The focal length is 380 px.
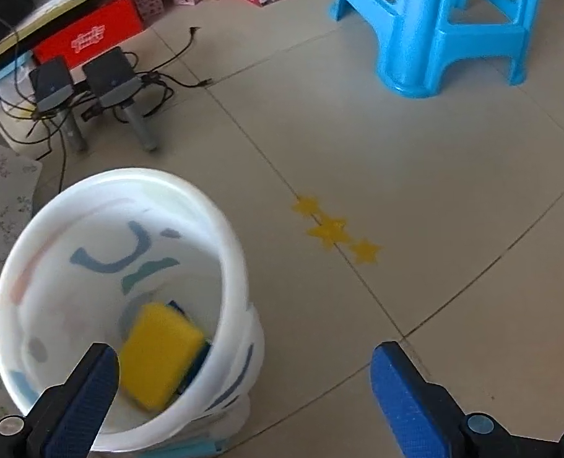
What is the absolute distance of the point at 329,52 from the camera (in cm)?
77.1

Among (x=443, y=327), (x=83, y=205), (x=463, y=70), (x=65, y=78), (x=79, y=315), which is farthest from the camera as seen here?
(x=463, y=70)

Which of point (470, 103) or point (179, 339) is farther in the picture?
point (470, 103)

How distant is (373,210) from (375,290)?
13.0 centimetres

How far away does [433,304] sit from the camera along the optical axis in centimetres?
51.0

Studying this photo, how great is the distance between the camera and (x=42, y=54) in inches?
29.19

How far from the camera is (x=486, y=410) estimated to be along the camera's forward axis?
0.434 meters

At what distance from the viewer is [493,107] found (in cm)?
68.1

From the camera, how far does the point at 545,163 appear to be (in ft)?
2.018

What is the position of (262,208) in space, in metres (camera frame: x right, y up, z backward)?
(-0.030, 0.031, -0.598)

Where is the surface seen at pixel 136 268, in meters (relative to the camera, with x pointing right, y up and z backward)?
(-0.143, -0.038, -0.357)

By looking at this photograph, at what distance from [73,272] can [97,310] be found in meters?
0.055

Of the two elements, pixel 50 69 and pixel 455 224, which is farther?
pixel 50 69

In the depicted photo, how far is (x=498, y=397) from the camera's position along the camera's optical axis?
1.447 ft

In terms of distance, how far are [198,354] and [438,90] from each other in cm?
67.6

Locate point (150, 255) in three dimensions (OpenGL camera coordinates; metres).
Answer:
(-0.126, -0.025, -0.351)

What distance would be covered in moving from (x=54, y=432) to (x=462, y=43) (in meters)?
0.772

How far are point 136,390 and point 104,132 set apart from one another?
0.582 m

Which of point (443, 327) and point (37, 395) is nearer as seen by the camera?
point (37, 395)

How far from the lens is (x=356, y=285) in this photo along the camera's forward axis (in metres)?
0.531

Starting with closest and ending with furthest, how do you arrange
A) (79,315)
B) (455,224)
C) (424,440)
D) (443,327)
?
(424,440), (79,315), (443,327), (455,224)

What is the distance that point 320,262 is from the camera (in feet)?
1.807

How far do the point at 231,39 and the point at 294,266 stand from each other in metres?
0.582
